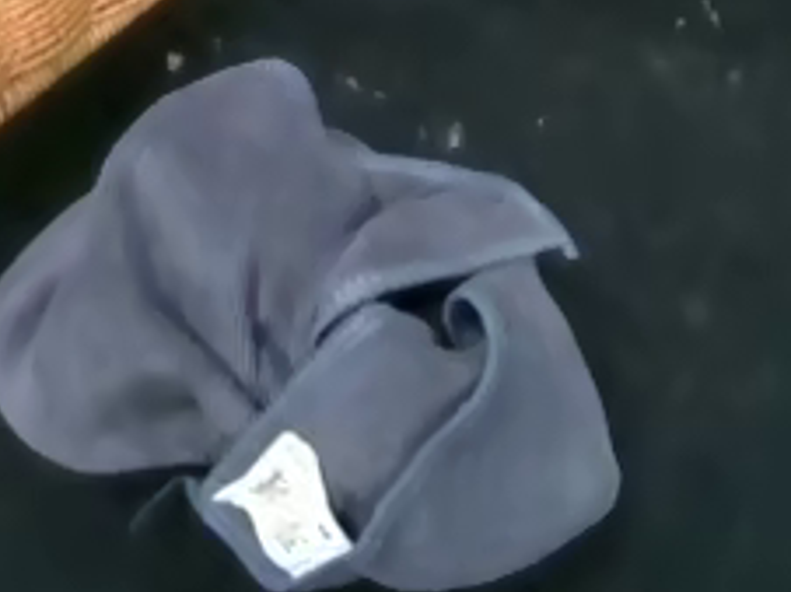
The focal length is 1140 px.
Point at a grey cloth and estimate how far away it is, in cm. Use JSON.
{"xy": [281, 324], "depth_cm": 26.4}
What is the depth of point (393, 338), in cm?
24.8
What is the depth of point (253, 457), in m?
0.262
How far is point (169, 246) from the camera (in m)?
0.270
